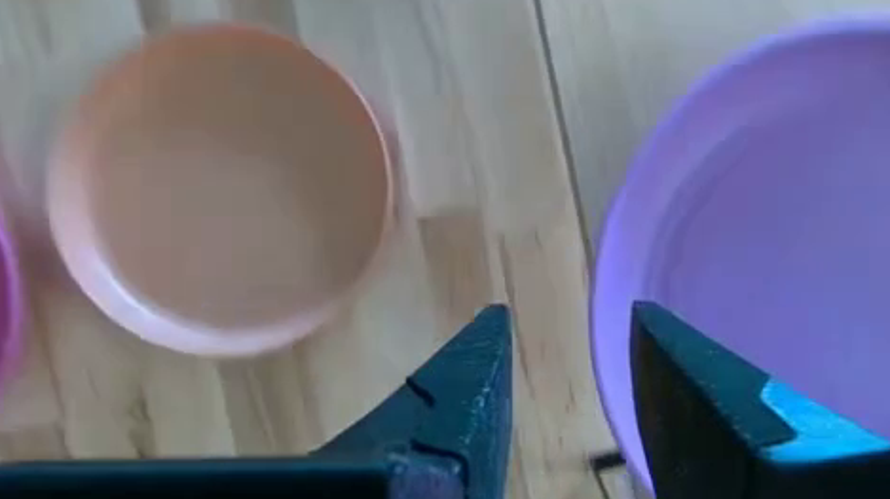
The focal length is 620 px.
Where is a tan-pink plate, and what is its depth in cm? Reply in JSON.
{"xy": [224, 202], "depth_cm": 35.7}
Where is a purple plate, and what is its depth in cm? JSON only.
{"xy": [860, 215], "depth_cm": 23.2}
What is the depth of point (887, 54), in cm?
20.7
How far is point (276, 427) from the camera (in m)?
0.36
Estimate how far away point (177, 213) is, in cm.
35.5
